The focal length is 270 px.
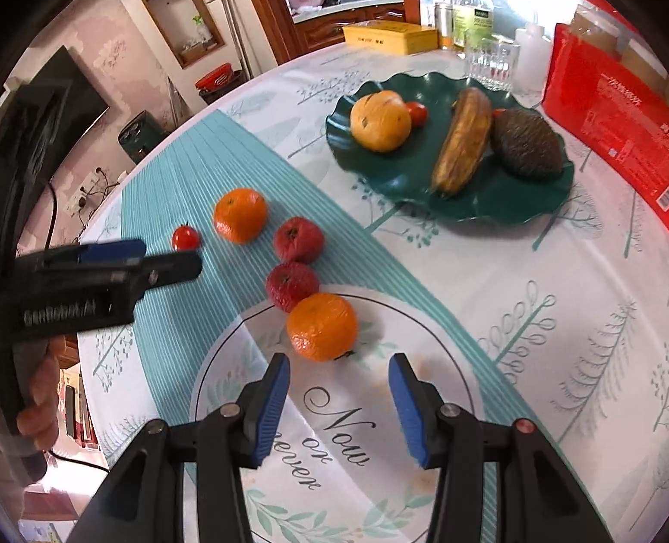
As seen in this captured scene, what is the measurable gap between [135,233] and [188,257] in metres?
0.232

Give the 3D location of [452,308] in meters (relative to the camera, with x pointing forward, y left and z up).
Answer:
(0.155, -0.075, -0.022)

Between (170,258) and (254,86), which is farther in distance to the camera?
(254,86)

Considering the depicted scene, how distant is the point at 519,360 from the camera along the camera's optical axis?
0.130 metres

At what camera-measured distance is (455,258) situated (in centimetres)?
16.9

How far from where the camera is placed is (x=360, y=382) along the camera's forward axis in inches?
5.82

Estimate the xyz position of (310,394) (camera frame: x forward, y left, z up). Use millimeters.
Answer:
(150, 15, -76)

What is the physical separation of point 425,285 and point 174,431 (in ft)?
0.519

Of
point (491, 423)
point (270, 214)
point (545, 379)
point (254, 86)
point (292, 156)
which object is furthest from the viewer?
point (254, 86)

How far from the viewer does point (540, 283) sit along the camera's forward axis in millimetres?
146

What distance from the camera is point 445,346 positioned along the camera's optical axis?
5.75 inches

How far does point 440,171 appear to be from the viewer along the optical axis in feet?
0.557

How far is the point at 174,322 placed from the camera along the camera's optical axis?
196 millimetres

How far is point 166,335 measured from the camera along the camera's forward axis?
0.193 meters

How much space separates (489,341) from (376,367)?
7.4 centimetres

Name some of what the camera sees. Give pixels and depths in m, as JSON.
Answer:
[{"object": "yellow fruit", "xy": [381, 120], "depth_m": 0.184}, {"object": "avocado", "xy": [525, 141], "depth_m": 0.145}, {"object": "banana", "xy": [462, 139], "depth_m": 0.160}, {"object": "dark green plate", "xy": [502, 201], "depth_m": 0.169}, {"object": "smaller orange", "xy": [322, 326], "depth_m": 0.135}]

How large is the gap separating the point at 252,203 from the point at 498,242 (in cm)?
18.6

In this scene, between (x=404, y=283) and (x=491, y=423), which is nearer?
(x=491, y=423)
